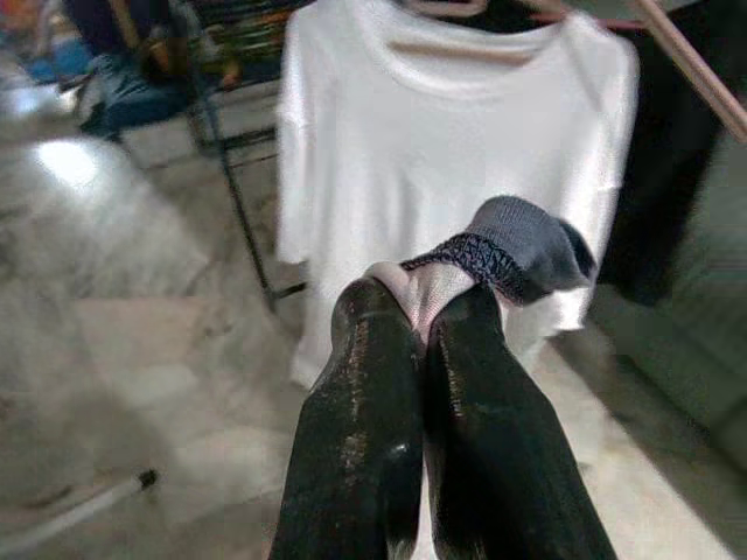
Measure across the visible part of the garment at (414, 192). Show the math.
True span ≈ 45.1 cm
Opposite edges: (280, 192), (615, 192)
Span in pixels = 615 - 280 = 335 px
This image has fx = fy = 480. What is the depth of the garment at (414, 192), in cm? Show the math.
Distance from the camera = focal length × true span / span in pixels = 480 × 45.1 / 335 = 64.6 cm
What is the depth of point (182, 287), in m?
1.16
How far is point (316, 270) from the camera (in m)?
0.79
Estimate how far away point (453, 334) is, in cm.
7.2
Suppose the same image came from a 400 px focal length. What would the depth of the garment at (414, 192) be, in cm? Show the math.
Distance from the camera = focal length × true span / span in pixels = 400 × 45.1 / 335 = 53.9 cm
